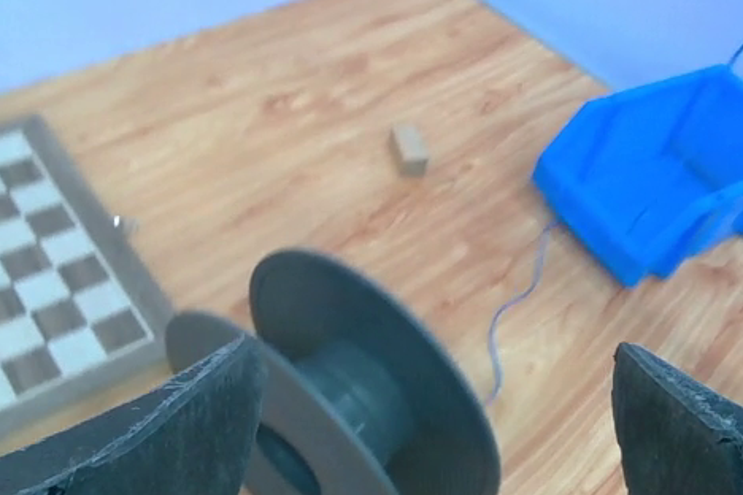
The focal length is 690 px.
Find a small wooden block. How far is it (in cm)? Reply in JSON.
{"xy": [407, 143], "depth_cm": 68.0}
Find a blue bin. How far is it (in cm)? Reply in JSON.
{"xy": [678, 159], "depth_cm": 79.0}
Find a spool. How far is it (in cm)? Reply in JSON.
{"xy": [370, 389], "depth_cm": 37.1}
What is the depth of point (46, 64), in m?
0.664
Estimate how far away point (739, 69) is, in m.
0.816
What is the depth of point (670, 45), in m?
0.862
